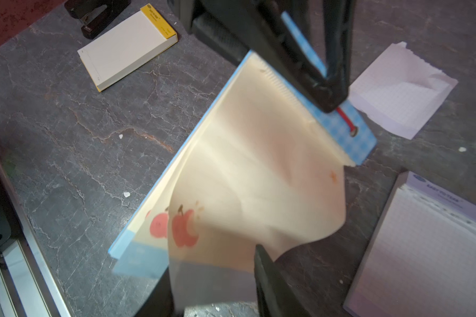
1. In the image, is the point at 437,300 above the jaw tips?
No.
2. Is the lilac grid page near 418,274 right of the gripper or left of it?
Easy: right.
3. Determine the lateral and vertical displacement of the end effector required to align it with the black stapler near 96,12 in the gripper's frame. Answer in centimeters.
It's 22.4 centimeters left and 16.1 centimeters up.
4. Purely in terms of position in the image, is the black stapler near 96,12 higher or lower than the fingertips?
The black stapler near 96,12 is higher in the image.
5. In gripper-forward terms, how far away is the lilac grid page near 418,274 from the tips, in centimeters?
4.3 centimeters along the approach axis.
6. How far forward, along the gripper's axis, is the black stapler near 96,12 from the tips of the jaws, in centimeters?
33.3 centimeters.
